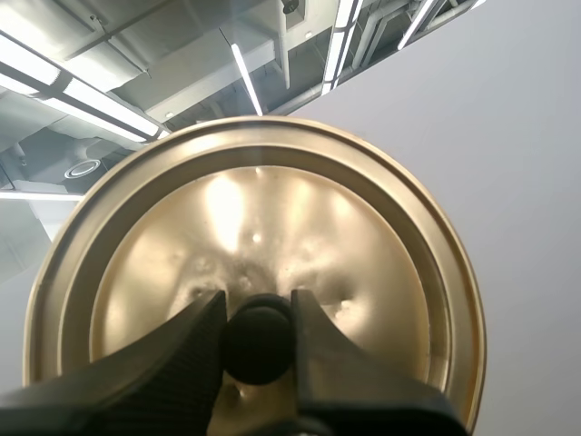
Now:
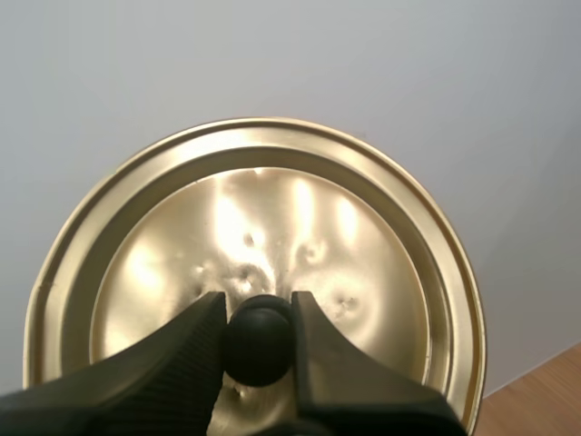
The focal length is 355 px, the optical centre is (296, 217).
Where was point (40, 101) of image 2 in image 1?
hidden
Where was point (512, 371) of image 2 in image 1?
out of view
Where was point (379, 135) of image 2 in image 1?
hidden
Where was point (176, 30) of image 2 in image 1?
hidden
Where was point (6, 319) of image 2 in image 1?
out of view
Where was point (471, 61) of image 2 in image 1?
[559, 224]
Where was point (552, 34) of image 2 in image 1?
out of view
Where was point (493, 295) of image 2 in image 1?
out of view
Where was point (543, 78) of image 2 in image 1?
out of view
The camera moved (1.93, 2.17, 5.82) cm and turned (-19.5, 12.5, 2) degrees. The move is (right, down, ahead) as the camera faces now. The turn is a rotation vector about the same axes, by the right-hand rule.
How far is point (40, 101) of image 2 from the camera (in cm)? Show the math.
In image 1: hidden, so can't triangulate
Depth ≈ 29.1 cm
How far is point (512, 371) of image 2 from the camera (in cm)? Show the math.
In image 1: out of view, so can't triangulate
Depth ≈ 58.8 cm
